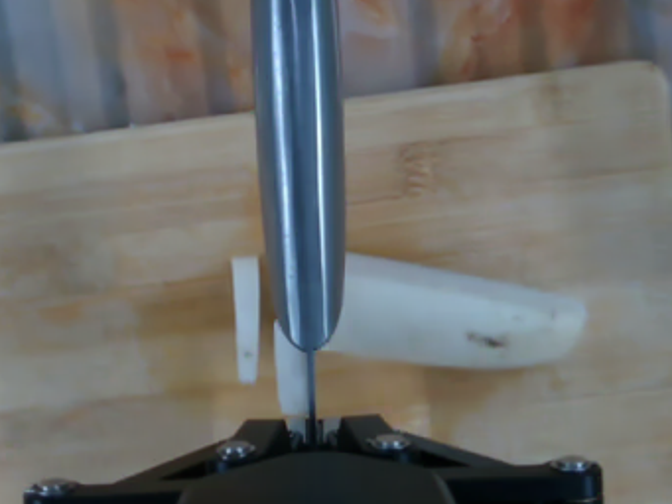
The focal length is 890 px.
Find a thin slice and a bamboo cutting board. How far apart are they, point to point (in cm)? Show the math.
Thin slice: pixel (245, 264), depth ~ 32.2 cm
Bamboo cutting board: pixel (0, 274), depth ~ 33.1 cm
Offset across the image ~ 9.2 cm
Depth offset = 33.1 - 32.2 = 0.9 cm
Straight-line distance = sqrt(offset across the image**2 + depth offset**2) = sqrt(9.2**2 + 0.9**2) = 9.2 cm
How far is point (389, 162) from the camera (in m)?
0.325
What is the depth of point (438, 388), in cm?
33.3
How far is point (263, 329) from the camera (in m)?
0.317
